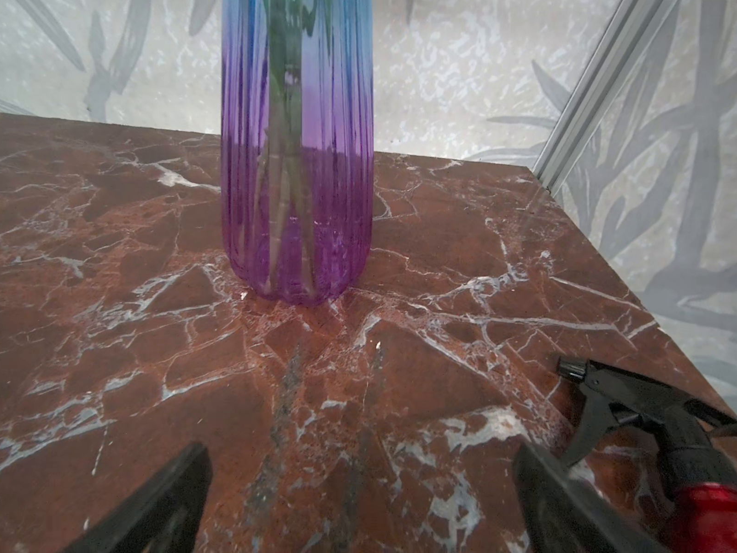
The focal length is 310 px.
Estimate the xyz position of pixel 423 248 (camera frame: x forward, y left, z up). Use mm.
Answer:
(291, -50, 24)

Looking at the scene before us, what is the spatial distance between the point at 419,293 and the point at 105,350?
212 mm

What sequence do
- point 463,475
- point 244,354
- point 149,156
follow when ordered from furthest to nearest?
point 149,156, point 244,354, point 463,475

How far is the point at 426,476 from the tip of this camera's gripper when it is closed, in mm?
91

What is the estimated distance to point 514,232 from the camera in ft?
1.09

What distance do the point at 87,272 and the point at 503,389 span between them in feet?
0.97

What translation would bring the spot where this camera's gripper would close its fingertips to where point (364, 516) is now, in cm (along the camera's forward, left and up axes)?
(5.4, -0.2, -5.6)

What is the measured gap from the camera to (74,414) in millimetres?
155

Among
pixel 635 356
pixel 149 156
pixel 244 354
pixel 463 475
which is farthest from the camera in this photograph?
pixel 149 156

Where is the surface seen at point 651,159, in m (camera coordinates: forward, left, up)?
(0.340, -0.299, 0.116)

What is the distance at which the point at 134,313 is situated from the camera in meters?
0.20

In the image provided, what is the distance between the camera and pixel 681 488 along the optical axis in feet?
0.51

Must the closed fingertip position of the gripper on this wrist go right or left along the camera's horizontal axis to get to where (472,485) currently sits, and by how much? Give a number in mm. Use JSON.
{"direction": "right", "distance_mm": 59}

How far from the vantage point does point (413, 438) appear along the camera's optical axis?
176mm

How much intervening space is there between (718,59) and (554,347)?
0.29 m

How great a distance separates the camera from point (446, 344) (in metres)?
0.22

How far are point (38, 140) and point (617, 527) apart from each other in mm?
497

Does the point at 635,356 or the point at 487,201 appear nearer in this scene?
the point at 635,356

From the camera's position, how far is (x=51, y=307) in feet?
0.63

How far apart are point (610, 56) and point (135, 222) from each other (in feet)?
1.74

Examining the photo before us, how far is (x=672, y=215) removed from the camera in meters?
0.32

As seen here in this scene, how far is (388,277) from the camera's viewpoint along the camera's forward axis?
0.844 feet

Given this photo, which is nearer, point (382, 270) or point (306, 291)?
point (306, 291)

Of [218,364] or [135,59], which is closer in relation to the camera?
[218,364]

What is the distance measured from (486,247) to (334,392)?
0.20m

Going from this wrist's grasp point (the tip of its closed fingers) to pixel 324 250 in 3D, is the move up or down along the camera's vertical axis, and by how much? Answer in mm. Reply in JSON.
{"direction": "up", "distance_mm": 66}

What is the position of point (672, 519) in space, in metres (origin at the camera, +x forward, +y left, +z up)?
(0.154, -0.146, -0.109)
